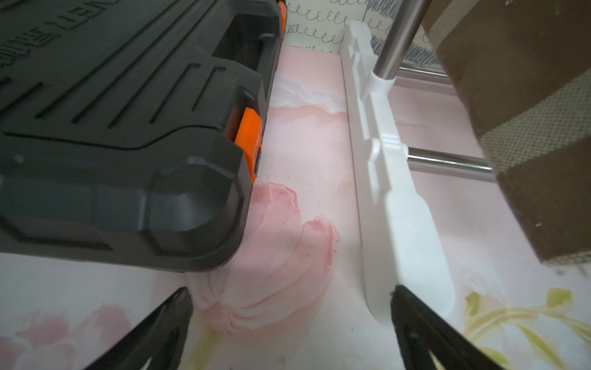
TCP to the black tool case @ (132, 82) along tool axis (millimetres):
74
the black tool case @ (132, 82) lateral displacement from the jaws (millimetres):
left: 96
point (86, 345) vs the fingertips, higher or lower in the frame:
lower
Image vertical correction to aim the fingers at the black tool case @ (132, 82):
up
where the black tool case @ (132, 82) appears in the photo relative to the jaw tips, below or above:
above
